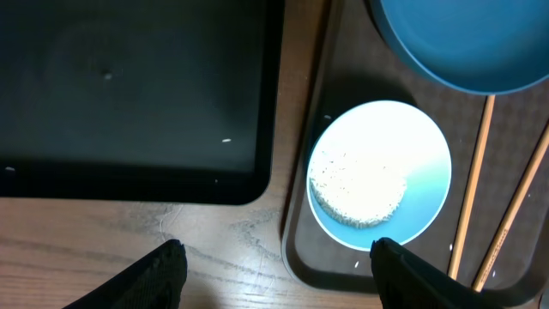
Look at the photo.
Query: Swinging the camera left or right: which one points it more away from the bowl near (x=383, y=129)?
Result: left
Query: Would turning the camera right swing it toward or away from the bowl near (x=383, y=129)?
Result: toward
